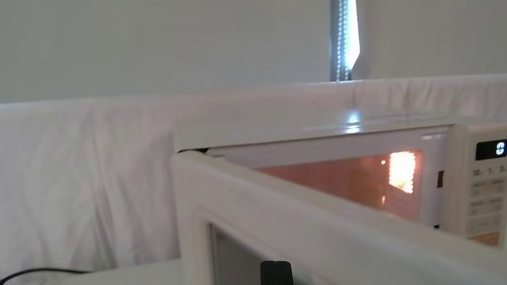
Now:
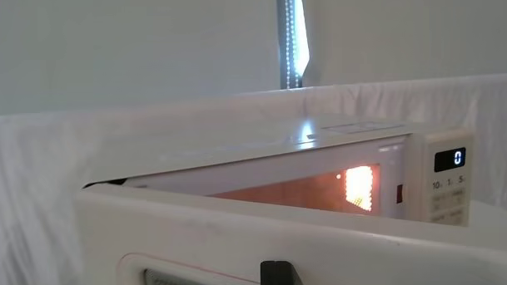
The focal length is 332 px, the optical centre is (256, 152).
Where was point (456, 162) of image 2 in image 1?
[498, 152]
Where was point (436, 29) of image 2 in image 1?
[495, 24]
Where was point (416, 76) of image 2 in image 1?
[469, 72]
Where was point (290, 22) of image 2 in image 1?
[342, 18]
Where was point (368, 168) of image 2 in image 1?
[411, 153]
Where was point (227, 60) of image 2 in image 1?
[281, 53]
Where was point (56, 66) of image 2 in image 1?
[131, 56]
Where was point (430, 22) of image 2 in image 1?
[489, 16]
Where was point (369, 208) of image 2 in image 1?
[410, 191]
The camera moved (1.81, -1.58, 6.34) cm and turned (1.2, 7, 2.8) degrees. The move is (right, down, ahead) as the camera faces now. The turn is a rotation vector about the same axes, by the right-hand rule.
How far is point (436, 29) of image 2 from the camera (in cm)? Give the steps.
Same point in image 1: (495, 24)
Lens distortion: small
Corrected for the turn = (495, 24) rotated by (-1.2, -7, -2.8) degrees = (431, 31)
Disparity in x = 431 - 436 = -5 px, too small to triangulate
Depth by eye ≈ 103.0 cm
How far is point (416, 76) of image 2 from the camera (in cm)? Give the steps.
Same point in image 1: (469, 72)
Lens distortion: small
Corrected for the turn = (469, 72) rotated by (-1.2, -7, -2.8) degrees = (411, 76)
Disparity in x = 411 - 416 = -5 px, too small to triangulate
Depth by eye ≈ 104.2 cm
